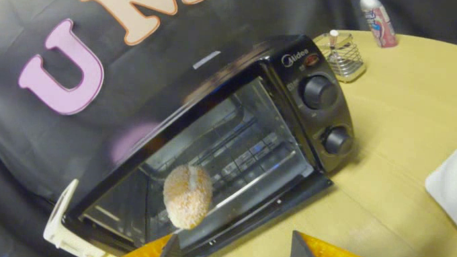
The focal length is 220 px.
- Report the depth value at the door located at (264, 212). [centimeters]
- I'd say 24cm.
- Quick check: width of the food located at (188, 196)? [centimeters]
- Roughly 5cm.
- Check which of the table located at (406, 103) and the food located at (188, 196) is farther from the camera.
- The more distant is the table.
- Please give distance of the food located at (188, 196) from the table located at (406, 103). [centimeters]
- Around 36cm, point to point.
